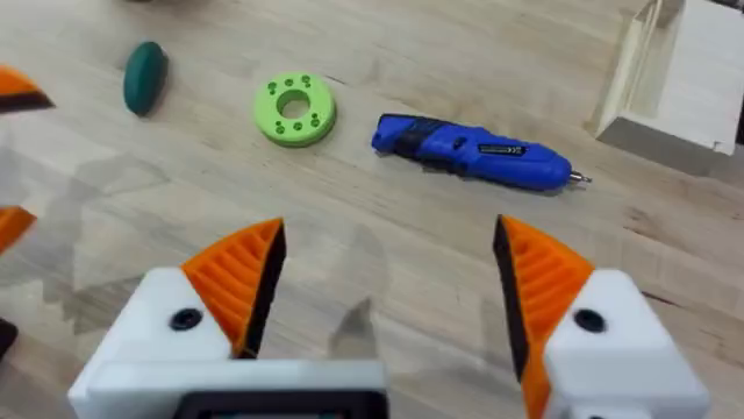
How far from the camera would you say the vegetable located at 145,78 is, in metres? approx. 0.478 metres
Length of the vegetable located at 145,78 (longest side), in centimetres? approx. 8.8 centimetres
